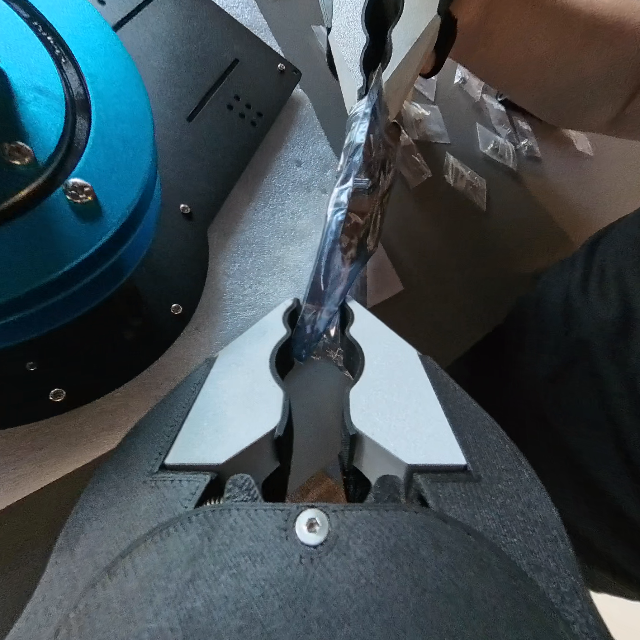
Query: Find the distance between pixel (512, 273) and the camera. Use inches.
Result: 11.7 in.
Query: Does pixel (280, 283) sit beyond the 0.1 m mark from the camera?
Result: Yes.
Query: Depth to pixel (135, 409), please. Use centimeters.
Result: 13.2 cm.
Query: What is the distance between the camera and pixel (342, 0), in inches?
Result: 6.7 in.
